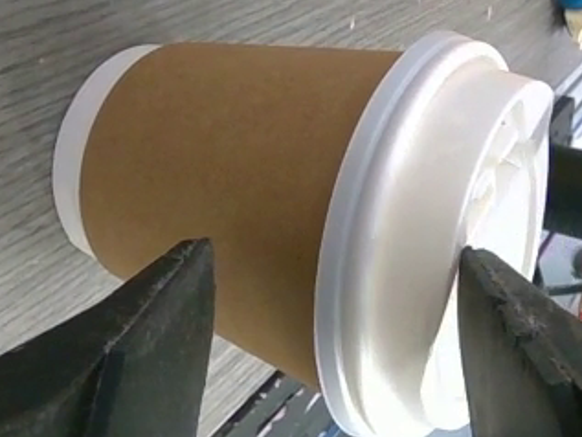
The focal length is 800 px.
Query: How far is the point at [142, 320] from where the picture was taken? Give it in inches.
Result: 4.1 in
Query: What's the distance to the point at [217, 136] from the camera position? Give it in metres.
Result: 0.168 m
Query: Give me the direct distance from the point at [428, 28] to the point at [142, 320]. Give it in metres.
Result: 0.293 m
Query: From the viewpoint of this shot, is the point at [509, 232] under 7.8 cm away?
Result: no
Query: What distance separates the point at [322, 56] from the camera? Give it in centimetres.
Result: 17.7 cm
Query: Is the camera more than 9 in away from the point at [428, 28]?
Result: yes
